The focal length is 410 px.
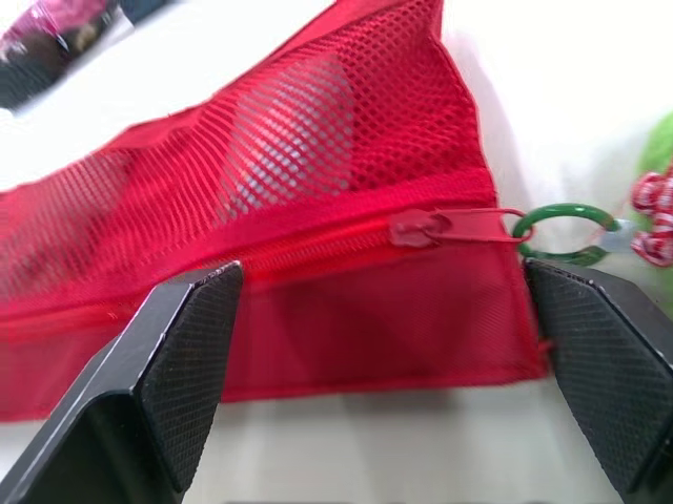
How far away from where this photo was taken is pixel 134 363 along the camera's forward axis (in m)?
0.059

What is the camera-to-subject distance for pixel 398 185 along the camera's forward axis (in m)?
0.108

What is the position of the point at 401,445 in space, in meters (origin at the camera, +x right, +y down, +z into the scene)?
(0.015, 0.045, 0.093)

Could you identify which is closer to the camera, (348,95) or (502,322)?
(502,322)

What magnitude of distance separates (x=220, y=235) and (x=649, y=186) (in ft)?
0.353

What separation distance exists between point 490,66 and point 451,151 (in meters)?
0.054

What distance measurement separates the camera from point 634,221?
91 mm

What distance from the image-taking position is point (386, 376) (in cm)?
9.6

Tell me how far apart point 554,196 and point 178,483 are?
104 mm

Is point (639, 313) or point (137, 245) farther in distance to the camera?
point (137, 245)

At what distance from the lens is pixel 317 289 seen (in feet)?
0.346

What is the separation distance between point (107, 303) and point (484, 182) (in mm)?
115

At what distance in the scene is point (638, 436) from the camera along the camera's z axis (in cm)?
6.3

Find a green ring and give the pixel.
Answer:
(568,230)

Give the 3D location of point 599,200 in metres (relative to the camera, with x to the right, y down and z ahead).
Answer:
(0.065, -0.012, 0.100)

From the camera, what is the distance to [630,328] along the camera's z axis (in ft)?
0.212

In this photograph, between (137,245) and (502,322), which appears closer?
(502,322)

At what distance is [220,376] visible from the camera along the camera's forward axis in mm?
84
